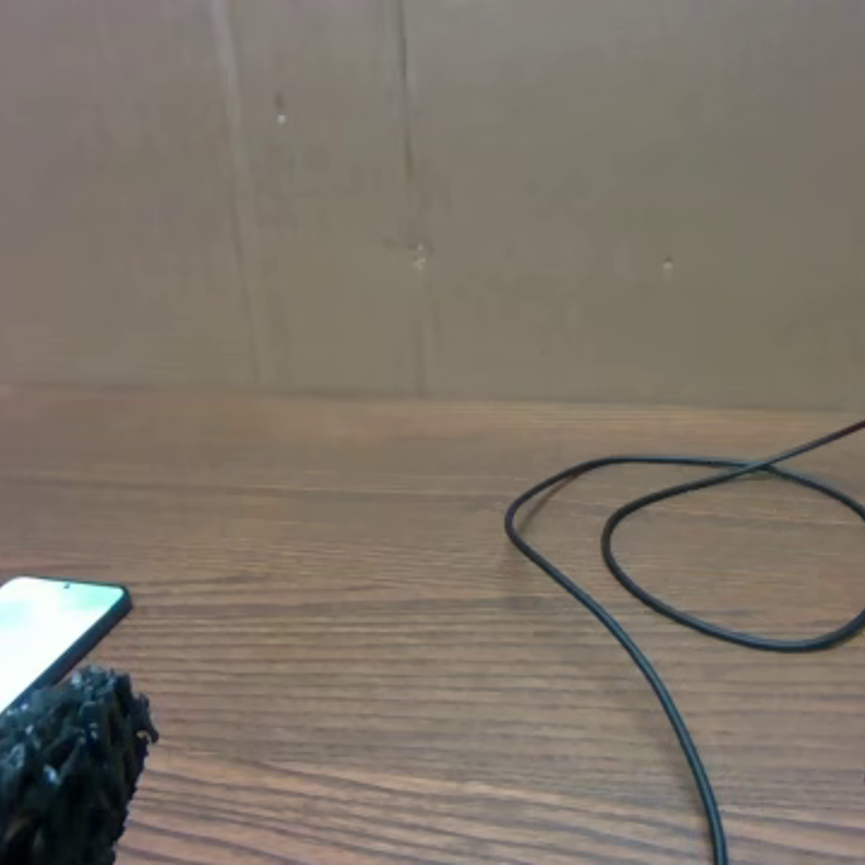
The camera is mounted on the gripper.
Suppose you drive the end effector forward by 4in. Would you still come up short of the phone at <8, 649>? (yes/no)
Yes.
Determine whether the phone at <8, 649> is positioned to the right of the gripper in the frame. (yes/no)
No.
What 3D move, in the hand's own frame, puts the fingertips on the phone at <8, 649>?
Left 9.8in, down 7.0in, forward 8.5in.
